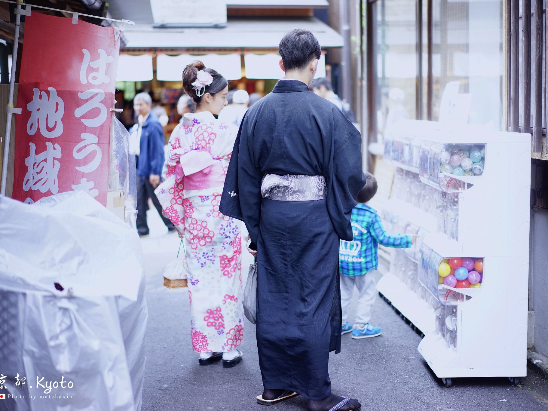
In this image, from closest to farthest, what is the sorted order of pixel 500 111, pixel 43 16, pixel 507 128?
1. pixel 43 16
2. pixel 507 128
3. pixel 500 111

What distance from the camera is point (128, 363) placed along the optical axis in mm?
2483

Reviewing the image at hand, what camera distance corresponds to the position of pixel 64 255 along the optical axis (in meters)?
2.34

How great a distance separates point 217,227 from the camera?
4012 mm

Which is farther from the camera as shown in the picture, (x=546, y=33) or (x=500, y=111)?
(x=500, y=111)

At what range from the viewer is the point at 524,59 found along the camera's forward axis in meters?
3.76

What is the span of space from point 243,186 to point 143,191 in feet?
19.9

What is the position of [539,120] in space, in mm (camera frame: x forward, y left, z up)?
(3616, -1671, 534)

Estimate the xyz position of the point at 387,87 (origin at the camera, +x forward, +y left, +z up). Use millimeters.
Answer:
(8164, -1607, 1666)

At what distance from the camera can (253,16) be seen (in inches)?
582

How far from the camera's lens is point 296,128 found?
3.17m

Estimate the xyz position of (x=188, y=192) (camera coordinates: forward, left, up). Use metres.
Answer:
(4.07, 0.61, 0.09)

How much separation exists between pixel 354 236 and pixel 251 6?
1126 cm

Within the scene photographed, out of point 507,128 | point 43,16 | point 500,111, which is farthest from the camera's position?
point 500,111

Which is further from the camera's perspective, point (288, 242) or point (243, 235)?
point (243, 235)

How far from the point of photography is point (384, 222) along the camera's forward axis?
5591 mm

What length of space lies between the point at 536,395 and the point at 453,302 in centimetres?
72

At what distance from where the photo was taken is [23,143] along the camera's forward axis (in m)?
3.31

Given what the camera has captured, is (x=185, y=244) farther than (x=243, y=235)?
No

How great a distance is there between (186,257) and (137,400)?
1.58 m

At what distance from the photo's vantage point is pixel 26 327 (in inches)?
86.0

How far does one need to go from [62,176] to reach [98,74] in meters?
0.63

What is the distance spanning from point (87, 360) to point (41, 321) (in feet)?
0.73
